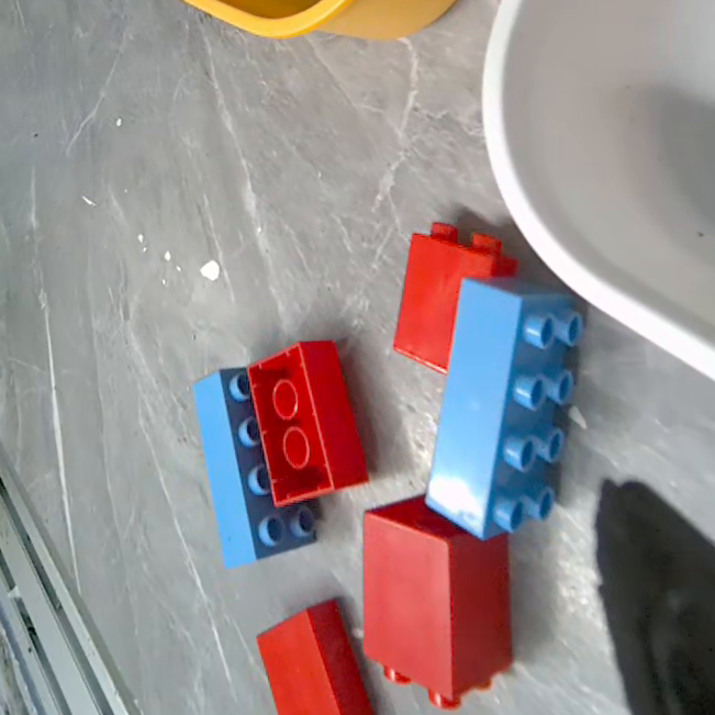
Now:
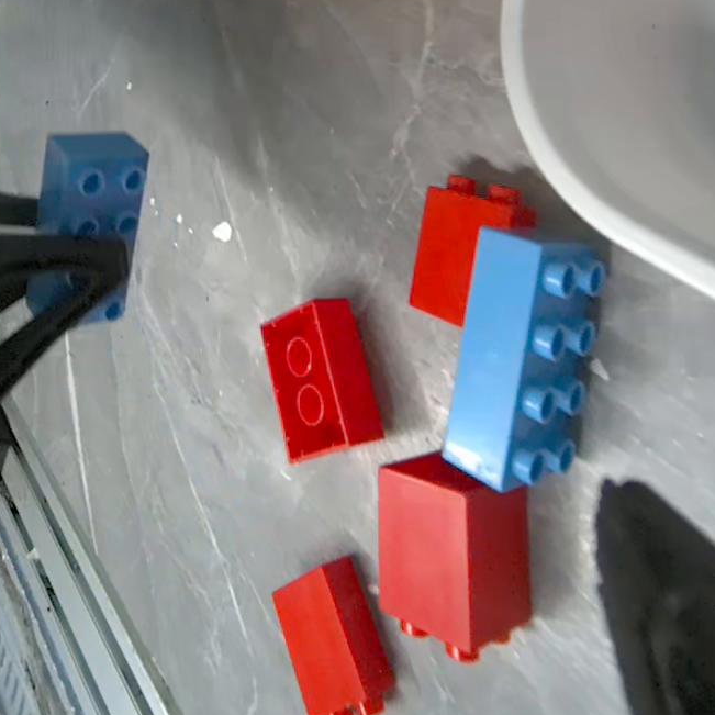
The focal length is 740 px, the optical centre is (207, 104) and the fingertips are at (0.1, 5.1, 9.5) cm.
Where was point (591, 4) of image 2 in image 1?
[569, 62]
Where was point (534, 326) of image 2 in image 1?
[514, 376]
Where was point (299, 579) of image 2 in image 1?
[283, 622]
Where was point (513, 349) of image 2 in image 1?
[494, 398]
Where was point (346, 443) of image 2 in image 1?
[331, 486]
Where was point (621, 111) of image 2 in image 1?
[594, 166]
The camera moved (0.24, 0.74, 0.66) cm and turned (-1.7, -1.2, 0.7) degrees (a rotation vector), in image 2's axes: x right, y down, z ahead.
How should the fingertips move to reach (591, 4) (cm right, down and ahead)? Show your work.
In image 1: (569, 62)
Lens distortion: small, but non-square pixels can throw off triangulation
Depth by eye ≈ 18.0 cm
Right of the camera ≈ 9.3 cm
Down from the camera ≈ -2.2 cm
From the fingertips = (right, down, depth) - fingertips = (9.3, -2.2, 18.0) - (0.1, 5.1, 9.5) = (9.2, -7.3, 8.5) cm
Between the fingers? no
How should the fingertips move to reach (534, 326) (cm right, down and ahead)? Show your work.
In image 1: (514, 376)
Lens distortion: small, but non-square pixels can throw off triangulation
Depth by eye ≈ 20.0 cm
Right of the camera ≈ 8.8 cm
Down from the camera ≈ 5.6 cm
From the fingertips = (right, down, depth) - fingertips = (8.8, 5.6, 20.0) - (0.1, 5.1, 9.5) = (8.7, 0.5, 10.5) cm
Between the fingers? no
